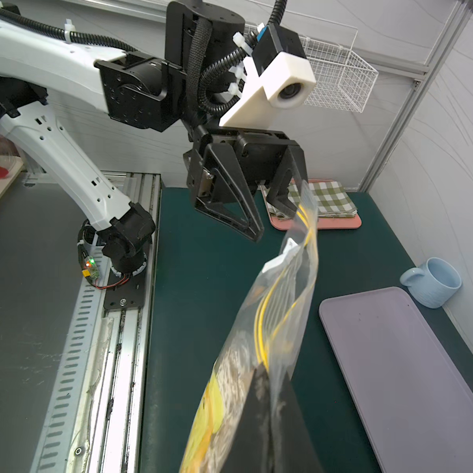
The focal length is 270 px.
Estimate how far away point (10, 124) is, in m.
0.354
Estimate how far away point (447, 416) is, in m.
0.536
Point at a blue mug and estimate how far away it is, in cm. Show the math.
Position in the image: (434, 281)
Edges: (413, 297), (449, 264)
Apparent size = sqrt((449 - 413)**2 + (297 - 264)**2) = 49 px
Physical size ~ 12.2 cm
Distance from the camera = focal length * physical size / apparent size = 270 * 12.2 / 49 = 67.2 cm
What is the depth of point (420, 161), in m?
0.819
